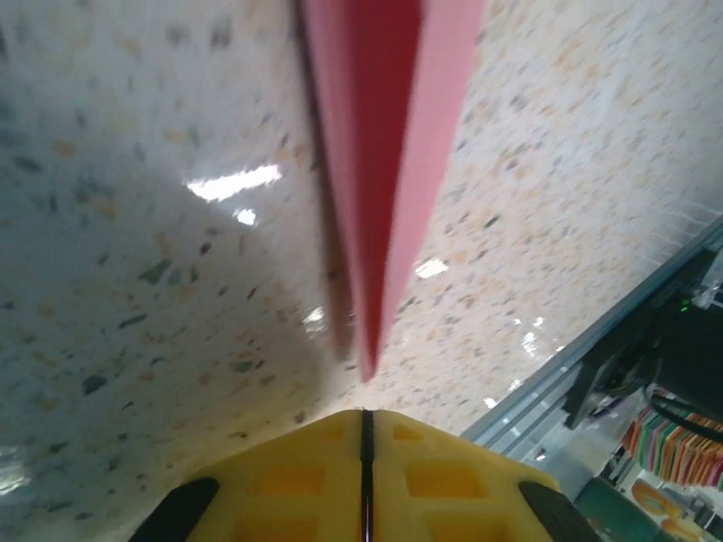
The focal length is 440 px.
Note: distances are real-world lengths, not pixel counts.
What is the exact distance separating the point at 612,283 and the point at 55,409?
23.0 cm

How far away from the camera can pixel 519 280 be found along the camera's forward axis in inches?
5.41

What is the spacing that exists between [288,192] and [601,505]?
786 mm

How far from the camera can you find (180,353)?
0.066m

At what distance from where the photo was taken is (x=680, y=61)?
0.140 metres

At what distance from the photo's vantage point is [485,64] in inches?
3.16

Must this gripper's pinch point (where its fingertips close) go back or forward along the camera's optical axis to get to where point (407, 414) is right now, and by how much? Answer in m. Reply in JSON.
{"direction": "forward", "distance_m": 0.037}

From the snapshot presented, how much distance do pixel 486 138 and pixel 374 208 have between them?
3.5 centimetres

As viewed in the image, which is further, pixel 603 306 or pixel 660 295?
pixel 660 295

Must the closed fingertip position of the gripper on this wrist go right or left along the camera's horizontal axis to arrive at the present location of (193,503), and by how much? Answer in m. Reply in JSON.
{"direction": "left", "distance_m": 0.023}

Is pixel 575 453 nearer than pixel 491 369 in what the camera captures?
No

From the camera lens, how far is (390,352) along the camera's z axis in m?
0.107

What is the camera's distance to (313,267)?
0.250ft

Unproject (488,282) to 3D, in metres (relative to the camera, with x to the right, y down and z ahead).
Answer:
(0.036, 0.004, 0.124)

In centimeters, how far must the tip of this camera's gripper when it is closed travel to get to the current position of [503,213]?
6.2

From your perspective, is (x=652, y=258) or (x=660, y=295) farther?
(x=660, y=295)

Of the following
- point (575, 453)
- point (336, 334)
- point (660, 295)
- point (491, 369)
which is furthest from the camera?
point (575, 453)

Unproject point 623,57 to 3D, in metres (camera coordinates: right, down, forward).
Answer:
(0.068, -0.056, 0.113)

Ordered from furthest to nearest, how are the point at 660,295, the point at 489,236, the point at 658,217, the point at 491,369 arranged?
the point at 660,295, the point at 658,217, the point at 491,369, the point at 489,236

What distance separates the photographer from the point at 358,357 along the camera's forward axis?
9.8 centimetres

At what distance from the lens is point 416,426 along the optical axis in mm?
79

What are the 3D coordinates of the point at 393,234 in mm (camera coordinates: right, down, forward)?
(6, -6, 77)

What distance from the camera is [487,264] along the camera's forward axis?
0.388 feet

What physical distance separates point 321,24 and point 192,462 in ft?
0.245

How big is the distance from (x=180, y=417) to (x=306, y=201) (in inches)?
1.62

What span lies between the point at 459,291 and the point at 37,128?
0.094 metres

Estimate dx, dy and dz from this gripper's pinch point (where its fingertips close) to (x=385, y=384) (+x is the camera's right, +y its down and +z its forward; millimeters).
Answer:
(5, -5, 19)
